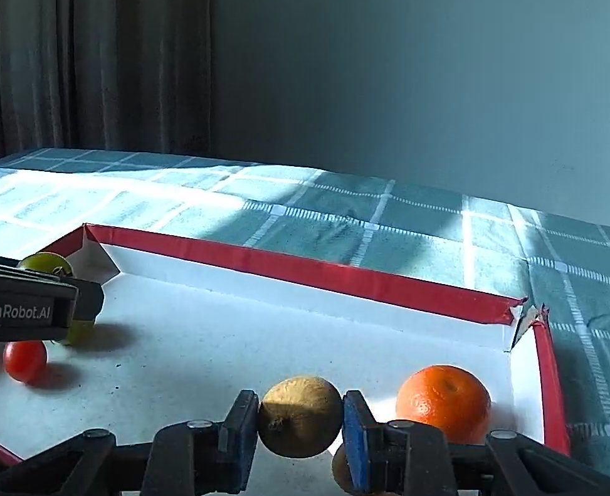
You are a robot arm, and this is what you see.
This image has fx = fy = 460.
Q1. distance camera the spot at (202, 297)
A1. 303 millimeters

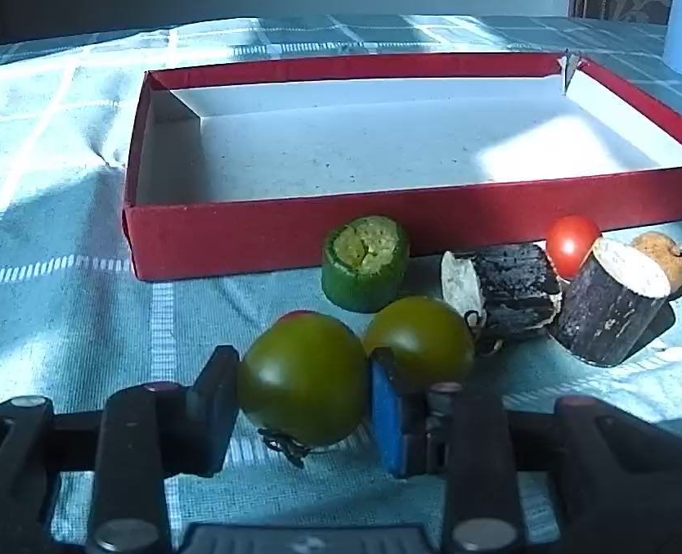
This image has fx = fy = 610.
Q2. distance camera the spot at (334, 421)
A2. 143 millimeters

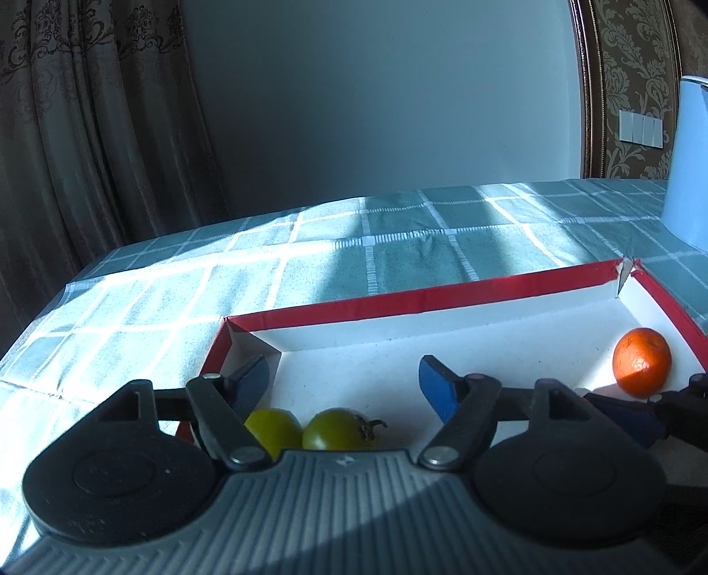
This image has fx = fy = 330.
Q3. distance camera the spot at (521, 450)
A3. 54 millimeters

